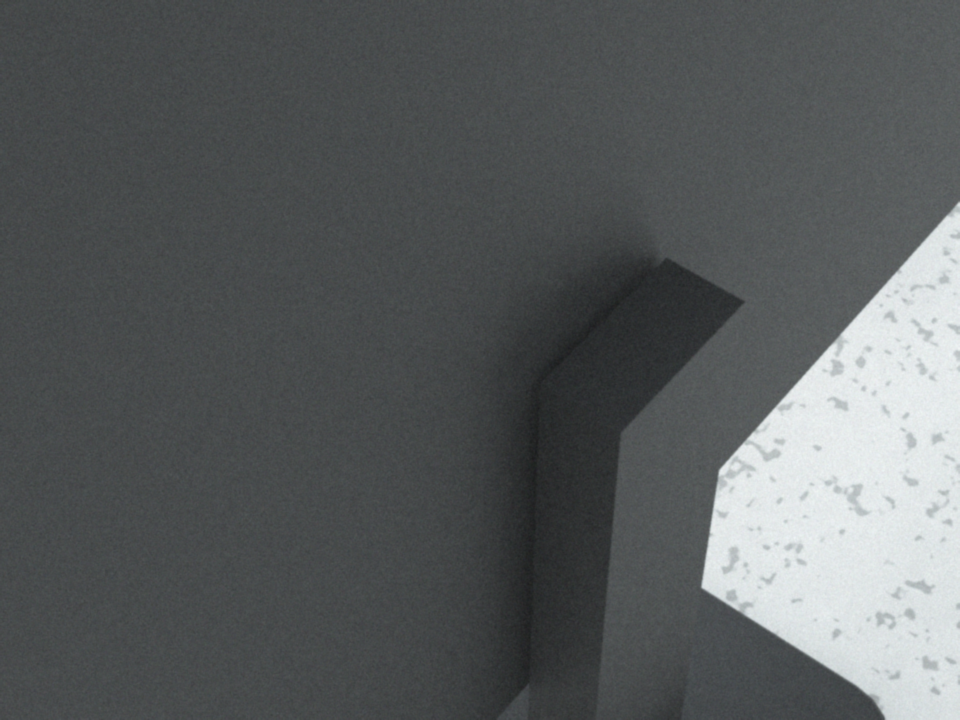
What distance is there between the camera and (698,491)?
56.7 cm

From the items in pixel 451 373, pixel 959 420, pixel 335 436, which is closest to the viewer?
pixel 335 436

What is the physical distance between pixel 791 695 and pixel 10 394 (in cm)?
48.4

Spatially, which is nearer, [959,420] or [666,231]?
[666,231]

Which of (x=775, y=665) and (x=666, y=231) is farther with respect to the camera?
(x=775, y=665)

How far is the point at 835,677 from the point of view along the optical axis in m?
0.756

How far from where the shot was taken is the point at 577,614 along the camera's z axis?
563 mm

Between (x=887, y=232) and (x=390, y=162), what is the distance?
1.124 feet

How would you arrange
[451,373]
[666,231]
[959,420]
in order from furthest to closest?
[959,420], [666,231], [451,373]

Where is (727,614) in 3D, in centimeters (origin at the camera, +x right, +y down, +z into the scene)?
(9.6, 9.9, 77.4)

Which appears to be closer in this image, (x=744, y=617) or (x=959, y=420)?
(x=744, y=617)

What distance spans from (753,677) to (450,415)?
326mm

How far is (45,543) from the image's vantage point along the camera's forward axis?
1.163 ft

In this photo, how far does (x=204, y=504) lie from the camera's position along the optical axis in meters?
0.394

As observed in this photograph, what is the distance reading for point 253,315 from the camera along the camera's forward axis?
14.71 inches

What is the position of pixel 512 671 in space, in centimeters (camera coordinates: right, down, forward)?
(1.0, 9.3, 59.7)

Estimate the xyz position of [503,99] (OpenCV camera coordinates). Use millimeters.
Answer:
(5, -54, 412)

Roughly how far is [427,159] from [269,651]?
0.125m

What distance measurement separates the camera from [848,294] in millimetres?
689

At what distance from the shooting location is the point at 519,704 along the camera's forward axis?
0.748 m

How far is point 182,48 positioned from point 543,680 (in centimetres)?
33.0

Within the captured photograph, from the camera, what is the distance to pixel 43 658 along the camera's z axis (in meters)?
0.373

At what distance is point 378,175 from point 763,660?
16.68 inches
